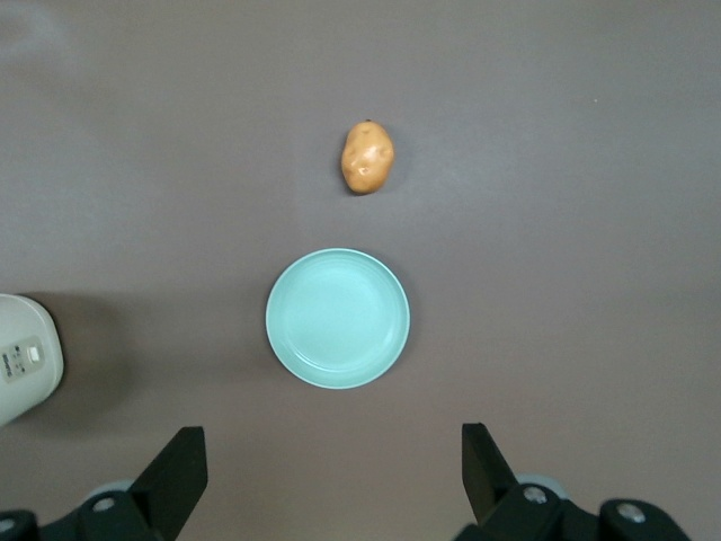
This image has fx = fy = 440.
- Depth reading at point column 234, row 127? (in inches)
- The distance from the camera to point column 234, row 127 is 23.1 inches.
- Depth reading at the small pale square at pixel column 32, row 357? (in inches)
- The distance from the camera to the small pale square at pixel column 32, row 357 is 21.2 inches.
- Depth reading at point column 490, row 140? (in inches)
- The distance from the camera to point column 490, row 140 is 23.8 inches.
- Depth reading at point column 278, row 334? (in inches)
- The distance from the camera to point column 278, row 334 is 23.8 inches.
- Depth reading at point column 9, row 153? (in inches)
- The distance from the camera to point column 9, row 153 is 22.7 inches.
